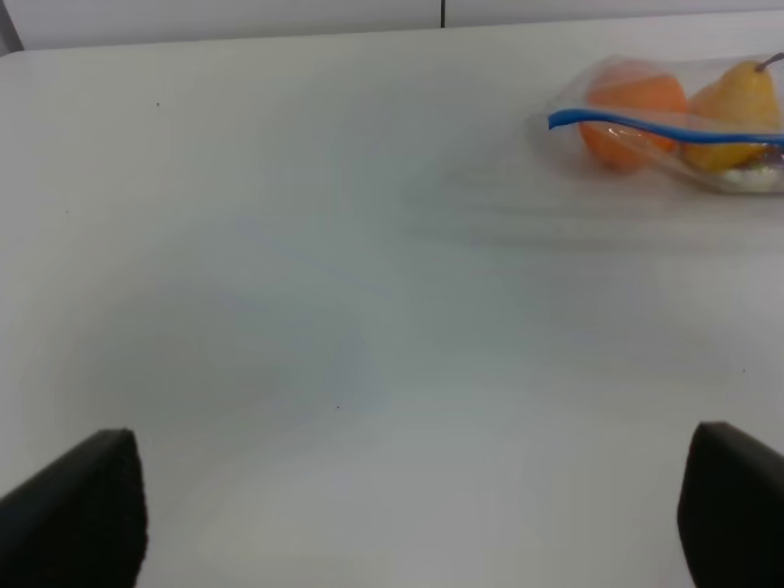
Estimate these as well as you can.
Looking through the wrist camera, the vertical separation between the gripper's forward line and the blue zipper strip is 0.4 cm up.
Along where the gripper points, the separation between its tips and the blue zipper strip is 33.6 cm.
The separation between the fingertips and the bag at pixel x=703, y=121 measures 37.7 cm.
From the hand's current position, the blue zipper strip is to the right.
